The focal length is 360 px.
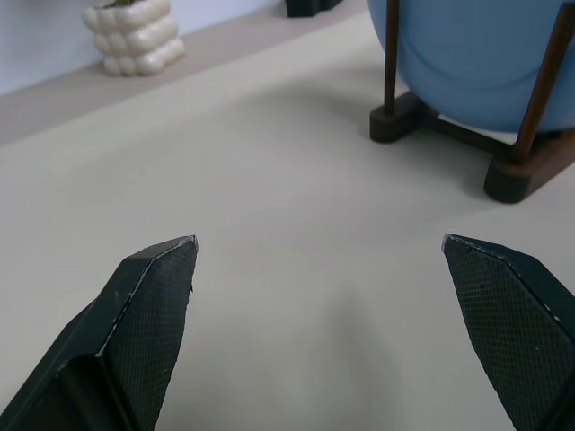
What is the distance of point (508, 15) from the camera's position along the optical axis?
16.4 centimetres

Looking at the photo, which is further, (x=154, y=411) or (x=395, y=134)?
(x=395, y=134)

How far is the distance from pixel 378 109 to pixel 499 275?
0.676 feet

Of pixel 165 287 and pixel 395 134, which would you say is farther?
pixel 395 134

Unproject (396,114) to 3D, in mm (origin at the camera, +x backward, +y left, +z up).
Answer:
(-251, -78, 74)

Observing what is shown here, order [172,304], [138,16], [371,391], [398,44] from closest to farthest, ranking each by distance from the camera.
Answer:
[172,304] < [371,391] < [398,44] < [138,16]

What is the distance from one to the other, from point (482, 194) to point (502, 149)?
3.5cm

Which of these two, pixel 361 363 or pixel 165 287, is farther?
pixel 361 363

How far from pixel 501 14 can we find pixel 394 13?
63 millimetres

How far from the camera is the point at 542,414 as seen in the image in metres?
0.064

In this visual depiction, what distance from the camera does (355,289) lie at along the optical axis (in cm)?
15.6

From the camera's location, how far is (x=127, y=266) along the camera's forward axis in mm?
73

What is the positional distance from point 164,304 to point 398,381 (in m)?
0.087

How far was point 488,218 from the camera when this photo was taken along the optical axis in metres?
0.187

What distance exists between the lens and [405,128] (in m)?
0.256

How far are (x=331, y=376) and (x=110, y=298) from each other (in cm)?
9.1

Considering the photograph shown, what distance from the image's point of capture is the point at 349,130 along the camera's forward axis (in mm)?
277

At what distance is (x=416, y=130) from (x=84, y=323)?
0.842 ft

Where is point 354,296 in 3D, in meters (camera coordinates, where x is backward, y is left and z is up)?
(-0.153, -0.029, -0.034)

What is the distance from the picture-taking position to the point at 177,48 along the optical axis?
0.489 meters

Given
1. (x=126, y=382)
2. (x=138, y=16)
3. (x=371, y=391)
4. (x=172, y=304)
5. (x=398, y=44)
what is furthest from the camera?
(x=138, y=16)

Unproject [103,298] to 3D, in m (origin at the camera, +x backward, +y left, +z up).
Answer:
(-0.065, 0.034, -0.015)

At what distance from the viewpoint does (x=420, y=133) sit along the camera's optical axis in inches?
10.30
